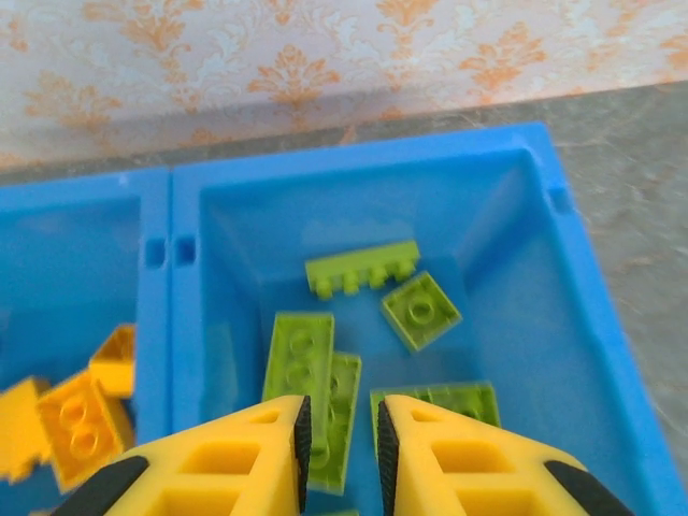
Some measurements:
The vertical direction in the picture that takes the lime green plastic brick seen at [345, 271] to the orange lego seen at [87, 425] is down.
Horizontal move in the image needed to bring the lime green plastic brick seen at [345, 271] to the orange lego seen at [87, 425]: left.
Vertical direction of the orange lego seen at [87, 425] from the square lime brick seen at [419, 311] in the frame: down
